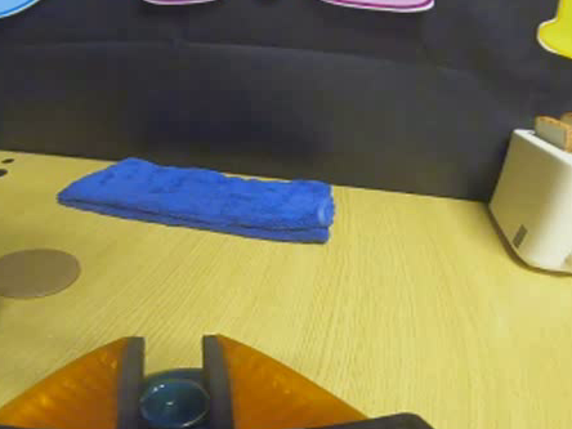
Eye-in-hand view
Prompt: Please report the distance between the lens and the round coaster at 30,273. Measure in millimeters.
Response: 319 millimeters

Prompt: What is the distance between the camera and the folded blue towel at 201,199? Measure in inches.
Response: 19.5 inches

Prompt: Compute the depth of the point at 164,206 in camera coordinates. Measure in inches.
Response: 18.2 inches

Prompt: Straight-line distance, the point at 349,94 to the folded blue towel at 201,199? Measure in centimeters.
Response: 26.4 centimeters

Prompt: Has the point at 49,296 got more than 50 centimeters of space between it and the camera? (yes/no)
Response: No

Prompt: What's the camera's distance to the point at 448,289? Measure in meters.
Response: 0.389 meters

